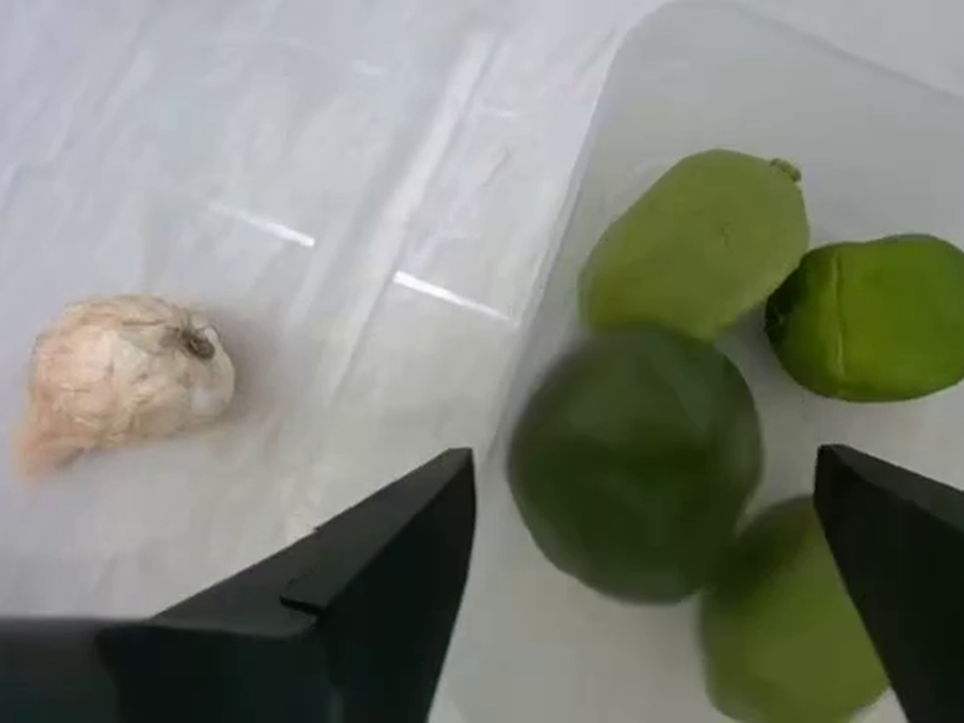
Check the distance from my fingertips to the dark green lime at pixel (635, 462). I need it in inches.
0.4 inches

